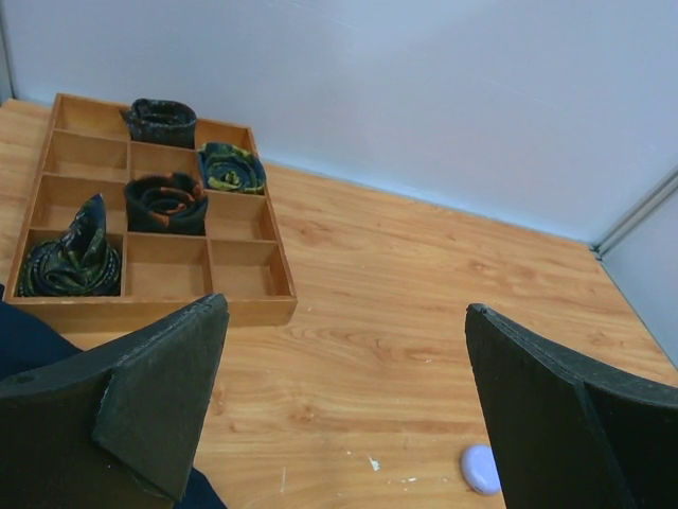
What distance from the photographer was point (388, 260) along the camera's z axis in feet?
2.098

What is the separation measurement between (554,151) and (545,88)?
5.54 inches

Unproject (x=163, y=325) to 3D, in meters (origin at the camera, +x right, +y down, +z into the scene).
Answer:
(-0.050, 0.018, 0.113)

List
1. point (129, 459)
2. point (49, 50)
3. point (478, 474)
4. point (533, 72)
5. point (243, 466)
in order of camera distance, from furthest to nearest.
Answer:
point (533, 72)
point (49, 50)
point (478, 474)
point (243, 466)
point (129, 459)

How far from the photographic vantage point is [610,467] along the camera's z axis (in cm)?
6.6

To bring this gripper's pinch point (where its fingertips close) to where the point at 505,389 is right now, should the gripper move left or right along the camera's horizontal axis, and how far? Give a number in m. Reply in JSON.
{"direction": "right", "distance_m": 0.044}

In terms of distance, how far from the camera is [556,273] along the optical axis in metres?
0.807

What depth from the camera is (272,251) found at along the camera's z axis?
0.512 metres

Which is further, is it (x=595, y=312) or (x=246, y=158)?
(x=595, y=312)

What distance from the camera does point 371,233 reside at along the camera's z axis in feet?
2.196

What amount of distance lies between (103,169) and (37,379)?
0.550 metres

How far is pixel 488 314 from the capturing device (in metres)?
0.127

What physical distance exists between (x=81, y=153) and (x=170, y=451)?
539 millimetres

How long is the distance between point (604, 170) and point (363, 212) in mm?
526

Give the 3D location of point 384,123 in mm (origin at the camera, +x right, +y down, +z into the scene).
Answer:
(66, -230, 708)

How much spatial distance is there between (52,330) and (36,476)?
14.10 inches

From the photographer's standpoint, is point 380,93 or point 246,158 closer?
point 246,158

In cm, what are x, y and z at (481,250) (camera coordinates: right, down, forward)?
(24.8, -1.4, 75.6)

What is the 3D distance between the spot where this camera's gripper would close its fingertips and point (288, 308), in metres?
0.321

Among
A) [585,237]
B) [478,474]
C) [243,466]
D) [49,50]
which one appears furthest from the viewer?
[585,237]

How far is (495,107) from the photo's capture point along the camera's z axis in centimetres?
70.9

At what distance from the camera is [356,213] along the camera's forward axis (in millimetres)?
692

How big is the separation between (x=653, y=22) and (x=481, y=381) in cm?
77.8

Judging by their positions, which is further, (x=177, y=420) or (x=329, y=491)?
(x=329, y=491)

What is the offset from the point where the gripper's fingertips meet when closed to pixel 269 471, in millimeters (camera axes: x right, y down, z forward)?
(-68, 173, 220)

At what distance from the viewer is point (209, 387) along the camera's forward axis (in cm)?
13.4

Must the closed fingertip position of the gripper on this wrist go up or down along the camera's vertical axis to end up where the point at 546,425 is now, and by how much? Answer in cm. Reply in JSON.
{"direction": "down", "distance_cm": 1.7}
